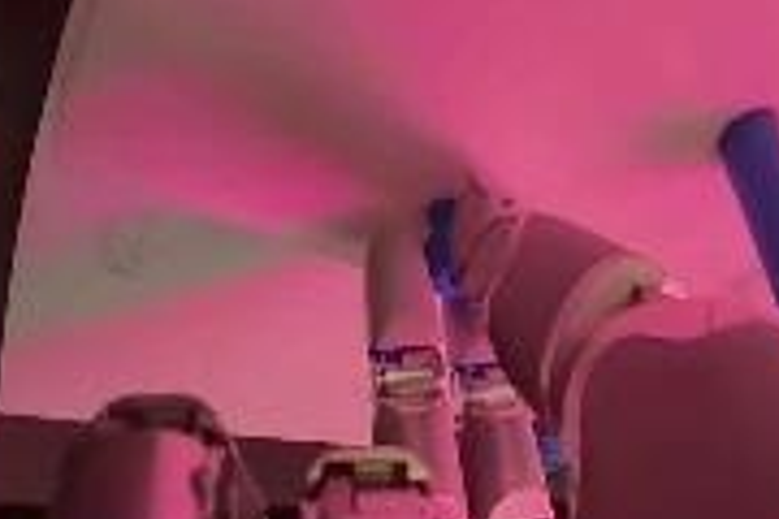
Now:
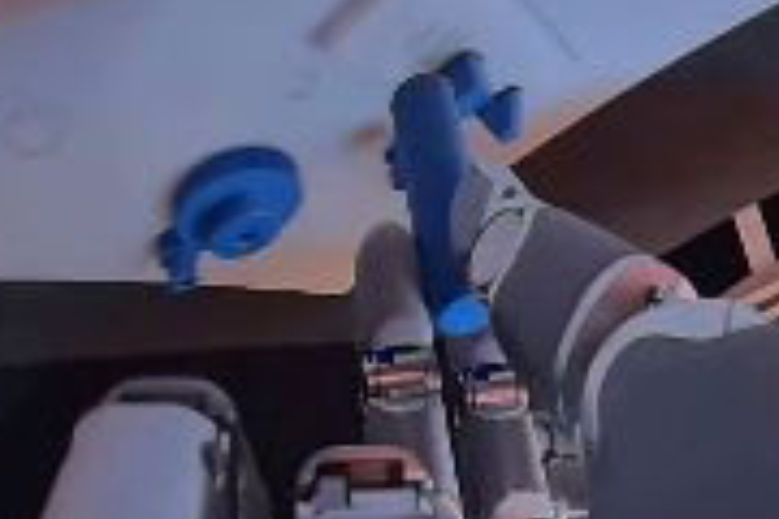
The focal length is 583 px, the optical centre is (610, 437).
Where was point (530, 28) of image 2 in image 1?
out of view
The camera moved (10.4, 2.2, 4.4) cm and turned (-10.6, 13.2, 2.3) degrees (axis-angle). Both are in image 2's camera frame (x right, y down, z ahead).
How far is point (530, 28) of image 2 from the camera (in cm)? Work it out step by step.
In image 1: out of view, so can't triangulate
Estimated depth ≈ 22.6 cm
